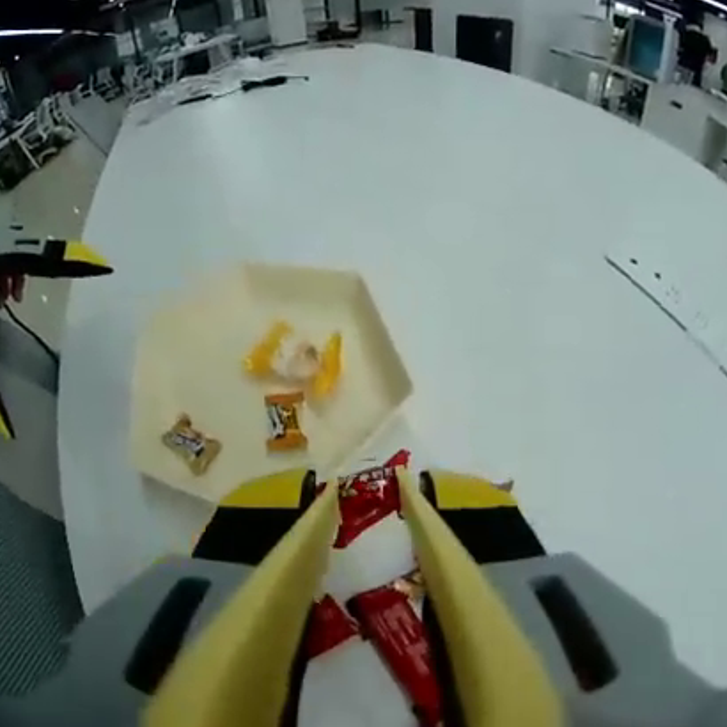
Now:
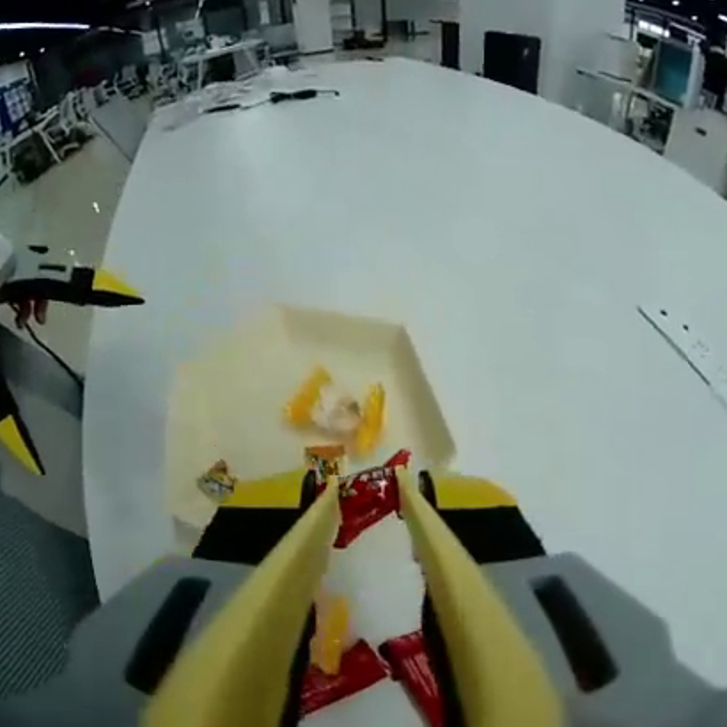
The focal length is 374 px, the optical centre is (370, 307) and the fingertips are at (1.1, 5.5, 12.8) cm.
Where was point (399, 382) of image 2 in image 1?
[360, 333]
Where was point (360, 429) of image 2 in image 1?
[319, 375]
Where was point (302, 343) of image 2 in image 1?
[264, 301]
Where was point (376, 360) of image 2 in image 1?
[336, 312]
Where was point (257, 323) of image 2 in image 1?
[221, 283]
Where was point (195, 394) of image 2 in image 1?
[161, 354]
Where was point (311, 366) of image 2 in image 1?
[272, 320]
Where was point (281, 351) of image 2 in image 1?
[243, 310]
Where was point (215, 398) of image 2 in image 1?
[180, 357]
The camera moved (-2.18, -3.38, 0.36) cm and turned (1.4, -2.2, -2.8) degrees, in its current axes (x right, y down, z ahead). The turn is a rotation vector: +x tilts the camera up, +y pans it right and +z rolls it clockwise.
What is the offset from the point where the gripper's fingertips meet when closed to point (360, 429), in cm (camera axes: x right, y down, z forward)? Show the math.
Match in image 1: (319, 375)
Lens distortion: too large to triangulate
Estimated depth ≈ 25.0 cm
Right of the camera ≈ -0.7 cm
Down from the camera ≈ 8.5 cm
Offset = (right, down, depth) - fingertips = (-0.7, 8.5, 25.0) - (1.1, 5.5, 12.8) = (-1.8, 3.0, 12.2) cm
Between the fingers? no
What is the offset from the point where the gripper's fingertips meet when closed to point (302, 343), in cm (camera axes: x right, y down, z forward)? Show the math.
Match in image 1: (264, 301)
Lens distortion: small
With the camera's turn undone = (264, 301) rotated by (-1.4, 2.2, 2.8) degrees = (280, 305)
Disparity in y = 305 - 343 = -38 px
Pixels from centre = 305 - 307 = -2 px
Depth = (focal length * move down - pixels from centre * move ahead) / disparity = (374 * (-3.38) - (-2) * 0.36) / (-38) = (-1264.12 - (-0.72)) / (-38) = -1263.4 / (-38) = 33.2 cm
Right of the camera ≈ -6.2 cm
Down from the camera ≈ 3.2 cm
Offset = (right, down, depth) - fingertips = (-6.2, 3.2, 33.2) - (1.1, 5.5, 12.8) = (-7.3, -2.3, 20.4) cm
Between the fingers? no
